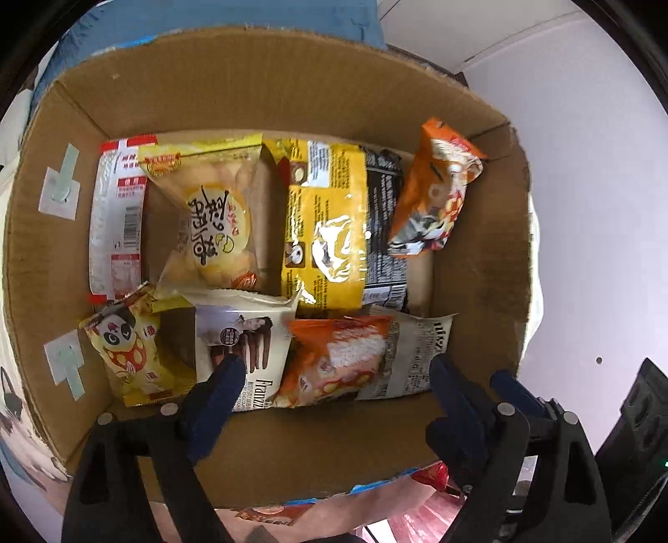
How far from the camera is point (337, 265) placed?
0.163 metres

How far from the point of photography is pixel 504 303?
0.156 metres

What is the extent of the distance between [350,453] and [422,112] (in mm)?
240

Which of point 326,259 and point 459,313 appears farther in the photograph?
point 459,313

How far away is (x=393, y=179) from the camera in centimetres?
17.6

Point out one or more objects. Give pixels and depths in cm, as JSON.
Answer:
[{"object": "cardboard box", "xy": [267, 79], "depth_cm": 11.6}, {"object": "yellow pack", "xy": [326, 221], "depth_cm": 15.8}, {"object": "white wafer pack", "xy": [242, 334], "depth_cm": 14.3}, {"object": "silver packet", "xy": [417, 355], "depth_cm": 18.9}, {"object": "orange chip bag", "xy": [334, 359], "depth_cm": 15.7}]

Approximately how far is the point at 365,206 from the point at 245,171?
0.085 metres

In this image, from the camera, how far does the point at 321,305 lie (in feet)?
0.539

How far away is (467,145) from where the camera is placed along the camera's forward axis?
144 mm

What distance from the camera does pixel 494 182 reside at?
153 millimetres

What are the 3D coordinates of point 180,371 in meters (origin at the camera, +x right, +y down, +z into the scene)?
(-0.112, 0.060, 0.150)

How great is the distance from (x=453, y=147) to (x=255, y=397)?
214 mm

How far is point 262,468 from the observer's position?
0.393 feet

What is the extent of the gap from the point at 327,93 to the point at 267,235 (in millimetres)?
107

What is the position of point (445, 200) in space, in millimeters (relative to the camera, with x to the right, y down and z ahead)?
(68, -54, 146)

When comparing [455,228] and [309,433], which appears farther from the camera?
[455,228]

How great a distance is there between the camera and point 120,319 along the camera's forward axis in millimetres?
125
